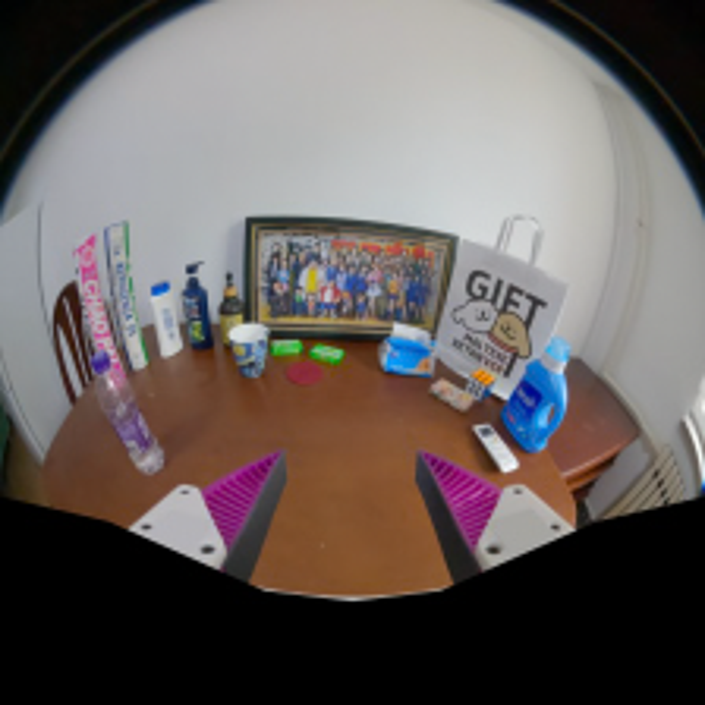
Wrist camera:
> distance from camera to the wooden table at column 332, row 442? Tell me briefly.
Roughly 485 millimeters.
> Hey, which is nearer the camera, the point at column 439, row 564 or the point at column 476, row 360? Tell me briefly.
I'd say the point at column 439, row 564.
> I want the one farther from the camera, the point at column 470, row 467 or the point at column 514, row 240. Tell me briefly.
That would be the point at column 514, row 240.
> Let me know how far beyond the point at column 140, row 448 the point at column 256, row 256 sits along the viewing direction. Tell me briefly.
The gap is 371 millimeters.
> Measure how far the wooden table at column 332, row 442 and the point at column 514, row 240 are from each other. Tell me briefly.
approx 878 millimeters
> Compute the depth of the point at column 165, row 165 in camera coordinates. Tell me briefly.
Around 523 millimeters.
